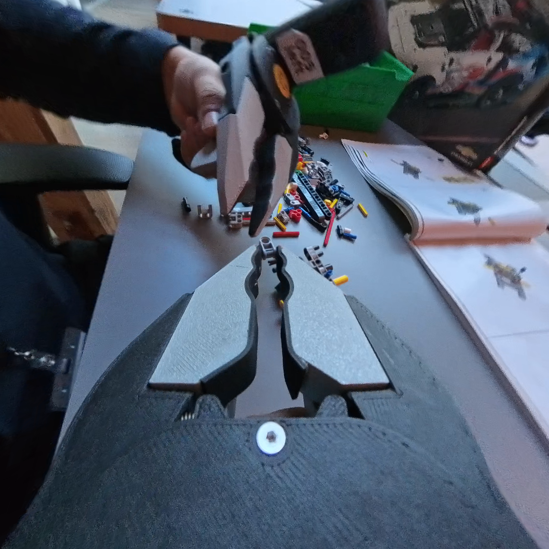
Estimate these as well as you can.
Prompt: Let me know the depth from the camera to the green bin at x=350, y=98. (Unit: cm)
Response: Approximately 43.9 centimetres.

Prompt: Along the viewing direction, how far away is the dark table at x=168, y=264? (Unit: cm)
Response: Somewhere near 23.5 centimetres.

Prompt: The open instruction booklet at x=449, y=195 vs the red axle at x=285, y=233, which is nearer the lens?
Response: Looks like the red axle.

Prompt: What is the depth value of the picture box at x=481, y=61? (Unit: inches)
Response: Depth: 15.6 inches.

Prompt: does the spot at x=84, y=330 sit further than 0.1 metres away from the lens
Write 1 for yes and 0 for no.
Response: 1

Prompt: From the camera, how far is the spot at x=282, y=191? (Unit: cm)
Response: I'd say 19.6 centimetres.

